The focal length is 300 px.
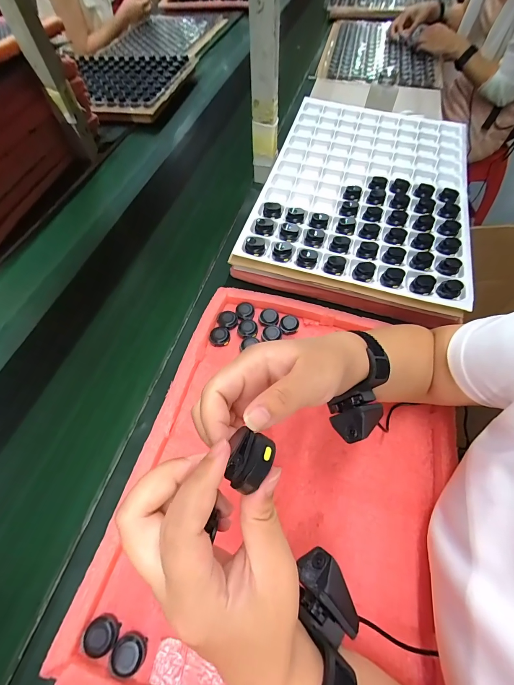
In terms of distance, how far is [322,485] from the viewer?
0.363 meters

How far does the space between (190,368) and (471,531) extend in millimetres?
341

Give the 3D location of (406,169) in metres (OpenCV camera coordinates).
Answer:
(0.286, -0.331, 0.581)

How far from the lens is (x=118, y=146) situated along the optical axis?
83.9 cm

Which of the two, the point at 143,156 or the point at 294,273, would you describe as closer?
the point at 294,273

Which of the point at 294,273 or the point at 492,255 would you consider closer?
the point at 294,273

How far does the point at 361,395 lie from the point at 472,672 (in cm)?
20.9

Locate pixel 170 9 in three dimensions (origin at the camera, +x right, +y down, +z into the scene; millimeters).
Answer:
(-384, -1471, 1343)

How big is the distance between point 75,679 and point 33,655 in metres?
0.084

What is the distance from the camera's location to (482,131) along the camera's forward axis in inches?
39.39

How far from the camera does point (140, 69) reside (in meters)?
0.921

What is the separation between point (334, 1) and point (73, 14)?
97.4 centimetres

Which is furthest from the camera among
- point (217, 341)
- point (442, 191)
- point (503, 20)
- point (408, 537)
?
point (503, 20)

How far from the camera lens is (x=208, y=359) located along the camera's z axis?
0.436 meters

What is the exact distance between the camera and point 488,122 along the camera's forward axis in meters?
0.952

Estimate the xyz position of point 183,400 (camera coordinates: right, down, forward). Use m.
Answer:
(-0.096, 0.076, 0.399)

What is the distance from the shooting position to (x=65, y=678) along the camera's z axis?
0.871 feet

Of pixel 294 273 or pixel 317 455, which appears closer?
pixel 317 455

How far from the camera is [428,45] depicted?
0.903 meters

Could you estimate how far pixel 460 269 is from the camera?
0.456 meters

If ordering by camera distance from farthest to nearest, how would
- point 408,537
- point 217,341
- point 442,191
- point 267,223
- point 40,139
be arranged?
point 40,139
point 442,191
point 267,223
point 217,341
point 408,537

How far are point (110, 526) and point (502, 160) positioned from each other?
153.0cm

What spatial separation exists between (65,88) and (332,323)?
2.380 feet
